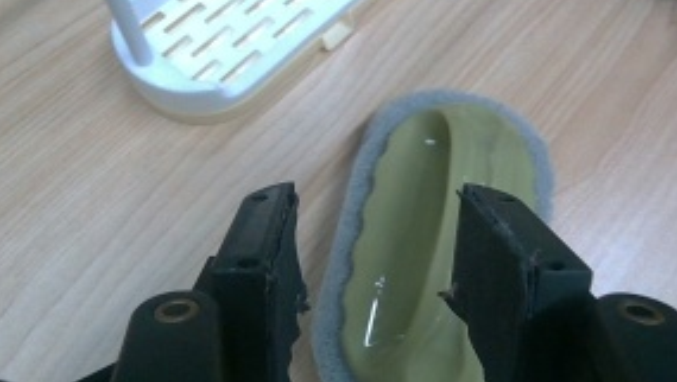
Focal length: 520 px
Relative to the camera, is the surface at x=32, y=1 farther off than the surface at x=431, y=205? True or false? True.
Who's closer to the camera, the surface at x=466, y=41 or the surface at x=146, y=247? The surface at x=146, y=247 sits closer.
How far from the camera would you say the surface at x=557, y=93 is? It's 24.2 centimetres away.
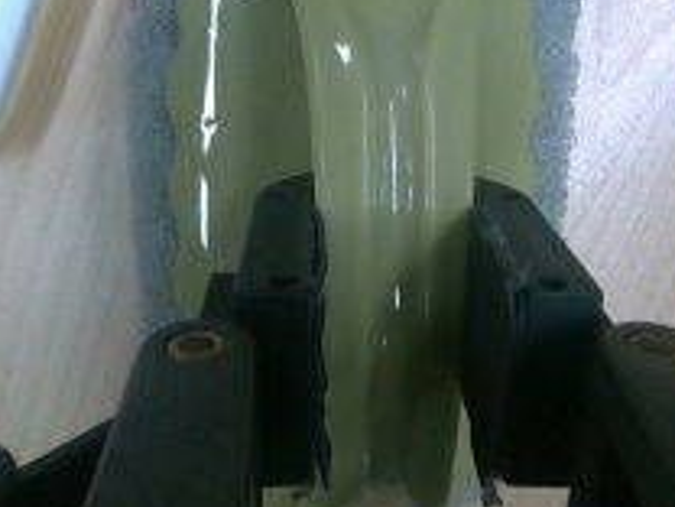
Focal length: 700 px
Relative to the camera, is the surface at x=339, y=398 farther off than the surface at x=601, y=121? True or false? False.
How far from the camera would you say the surface at x=118, y=245 is? It's 16.6 centimetres away.
